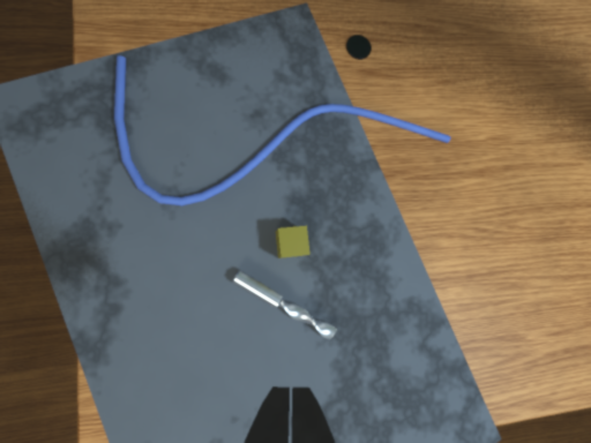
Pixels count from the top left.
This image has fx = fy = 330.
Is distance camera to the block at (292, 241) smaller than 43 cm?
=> yes
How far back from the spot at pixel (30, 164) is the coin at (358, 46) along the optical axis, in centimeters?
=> 6 cm
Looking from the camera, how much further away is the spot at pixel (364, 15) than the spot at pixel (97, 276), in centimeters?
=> 7 cm
